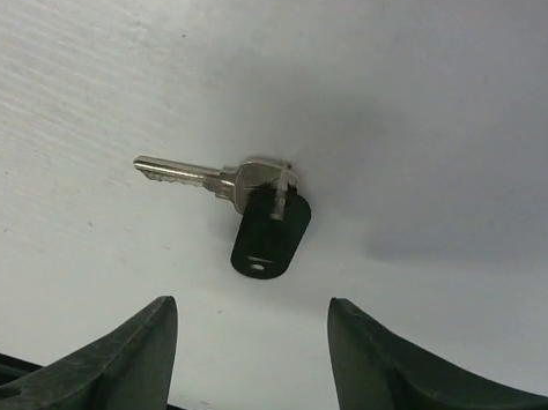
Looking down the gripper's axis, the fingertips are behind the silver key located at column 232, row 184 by three centimetres.
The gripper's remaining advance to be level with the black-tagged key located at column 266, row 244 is two centimetres.
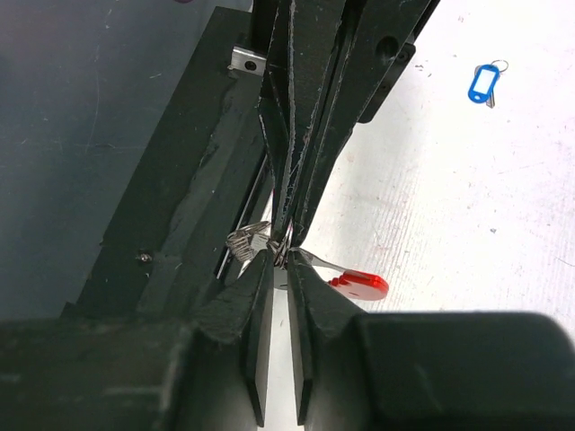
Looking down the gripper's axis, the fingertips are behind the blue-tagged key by twenty-nine centimetres.
